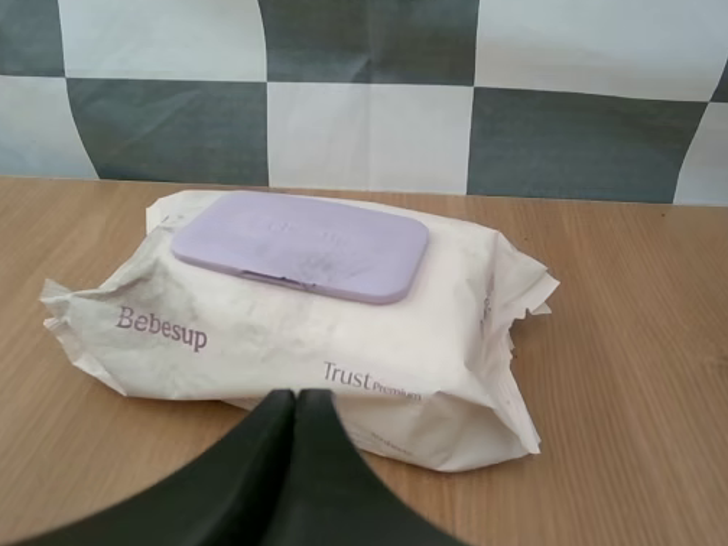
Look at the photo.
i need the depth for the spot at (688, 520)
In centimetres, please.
It's 21.9 centimetres away.
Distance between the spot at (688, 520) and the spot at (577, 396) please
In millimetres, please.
About 69 millimetres apart.
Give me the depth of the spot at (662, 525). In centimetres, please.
Maybe 21.8 centimetres.
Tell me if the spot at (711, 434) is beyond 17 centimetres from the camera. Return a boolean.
true
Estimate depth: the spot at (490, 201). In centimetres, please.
I'd say 42.5 centimetres.
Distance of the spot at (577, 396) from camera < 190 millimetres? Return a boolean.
false
